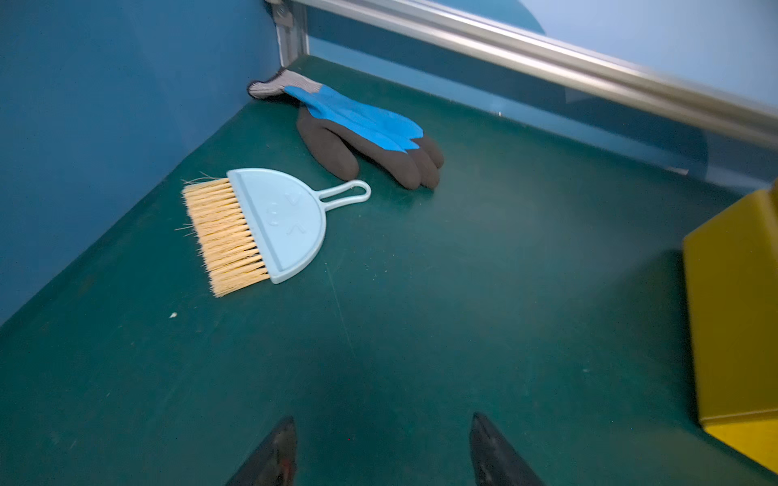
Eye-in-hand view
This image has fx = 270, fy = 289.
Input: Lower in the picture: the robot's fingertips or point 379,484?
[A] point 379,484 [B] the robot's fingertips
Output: [A] point 379,484
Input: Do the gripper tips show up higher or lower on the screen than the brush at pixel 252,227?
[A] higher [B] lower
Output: [B] lower
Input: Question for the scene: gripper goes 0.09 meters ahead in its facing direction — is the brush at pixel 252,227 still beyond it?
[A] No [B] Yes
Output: [B] Yes
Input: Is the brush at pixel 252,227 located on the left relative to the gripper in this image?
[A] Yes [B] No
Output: [A] Yes
